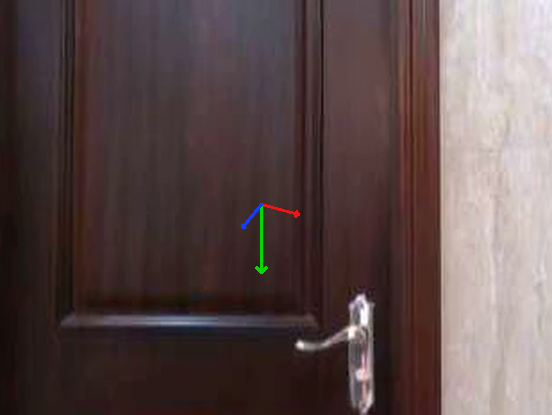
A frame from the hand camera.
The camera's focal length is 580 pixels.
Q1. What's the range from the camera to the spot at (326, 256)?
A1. 0.982 metres.

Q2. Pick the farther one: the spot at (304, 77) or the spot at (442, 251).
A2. The spot at (304, 77).

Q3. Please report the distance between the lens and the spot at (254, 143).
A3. 1.023 metres.

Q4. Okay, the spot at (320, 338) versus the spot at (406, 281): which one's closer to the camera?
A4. The spot at (406, 281).

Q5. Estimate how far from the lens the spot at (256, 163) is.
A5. 1.019 metres.

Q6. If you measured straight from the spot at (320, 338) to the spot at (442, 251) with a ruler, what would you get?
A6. 0.242 metres.

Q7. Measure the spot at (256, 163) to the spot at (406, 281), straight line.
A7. 0.317 metres.

